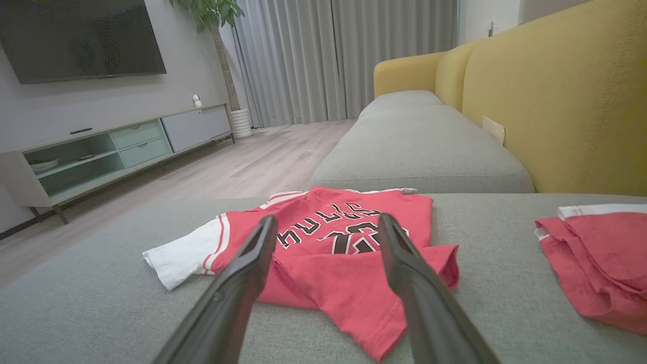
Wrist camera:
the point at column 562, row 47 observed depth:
0.49 metres
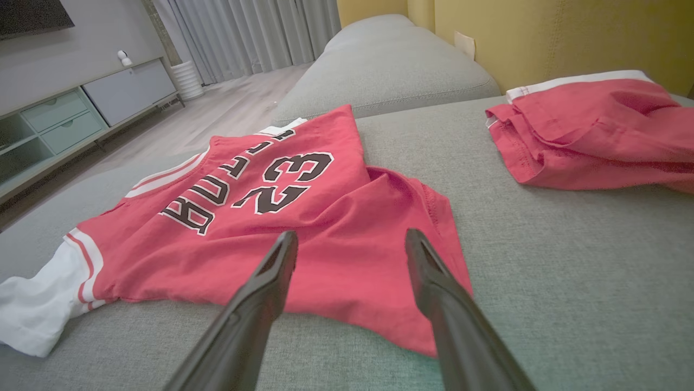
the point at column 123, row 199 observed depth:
0.32 metres
